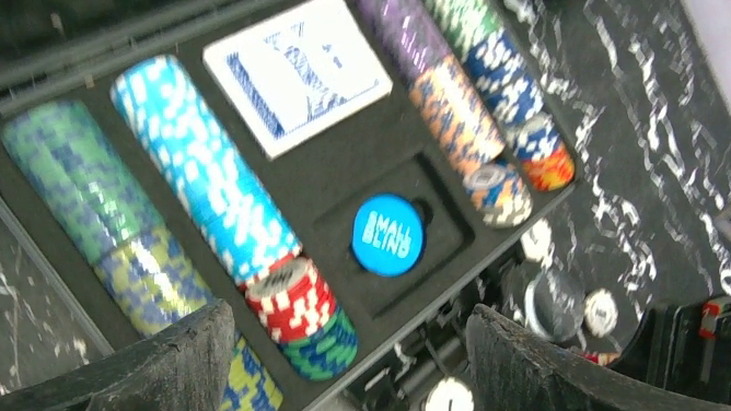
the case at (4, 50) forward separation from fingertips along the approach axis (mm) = 133
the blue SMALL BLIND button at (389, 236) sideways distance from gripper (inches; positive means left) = -0.9
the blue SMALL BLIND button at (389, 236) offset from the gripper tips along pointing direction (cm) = 11.9
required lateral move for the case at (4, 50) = left
